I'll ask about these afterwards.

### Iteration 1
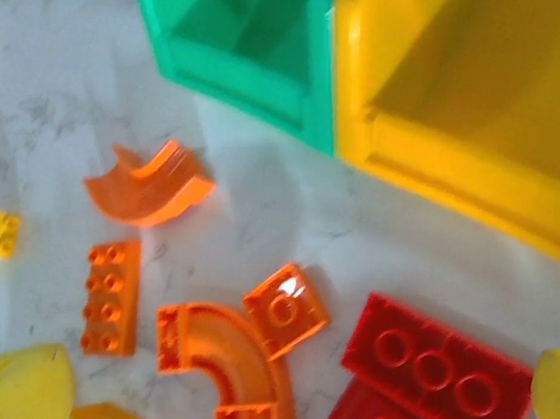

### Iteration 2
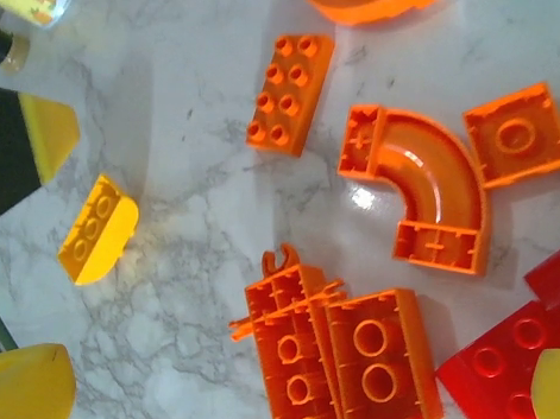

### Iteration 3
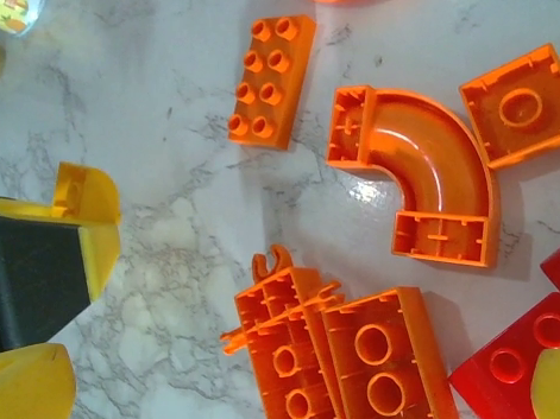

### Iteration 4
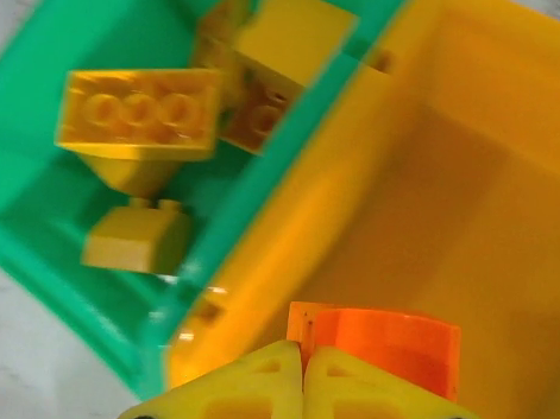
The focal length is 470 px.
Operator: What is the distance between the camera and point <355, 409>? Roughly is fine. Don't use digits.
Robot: seven centimetres
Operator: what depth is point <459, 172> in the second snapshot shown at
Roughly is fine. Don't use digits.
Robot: eighteen centimetres
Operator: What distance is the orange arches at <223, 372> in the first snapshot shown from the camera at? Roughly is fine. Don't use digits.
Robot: twenty-two centimetres
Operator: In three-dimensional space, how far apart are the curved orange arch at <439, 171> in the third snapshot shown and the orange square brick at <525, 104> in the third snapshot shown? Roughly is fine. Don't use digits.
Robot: four centimetres
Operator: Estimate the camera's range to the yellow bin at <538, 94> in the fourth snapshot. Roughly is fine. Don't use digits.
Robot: fourteen centimetres
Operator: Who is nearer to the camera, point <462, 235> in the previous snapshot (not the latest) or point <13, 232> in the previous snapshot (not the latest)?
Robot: point <462, 235> in the previous snapshot (not the latest)
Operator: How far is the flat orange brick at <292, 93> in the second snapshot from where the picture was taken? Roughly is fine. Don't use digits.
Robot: twenty-four centimetres
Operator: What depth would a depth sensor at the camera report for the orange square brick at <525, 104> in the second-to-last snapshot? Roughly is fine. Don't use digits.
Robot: fifteen centimetres
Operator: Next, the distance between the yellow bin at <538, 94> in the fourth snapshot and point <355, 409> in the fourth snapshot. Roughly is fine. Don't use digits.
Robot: twelve centimetres
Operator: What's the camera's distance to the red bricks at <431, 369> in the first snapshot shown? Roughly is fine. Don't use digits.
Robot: seventeen centimetres
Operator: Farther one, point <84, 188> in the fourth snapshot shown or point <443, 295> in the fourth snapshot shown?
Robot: point <84, 188> in the fourth snapshot shown
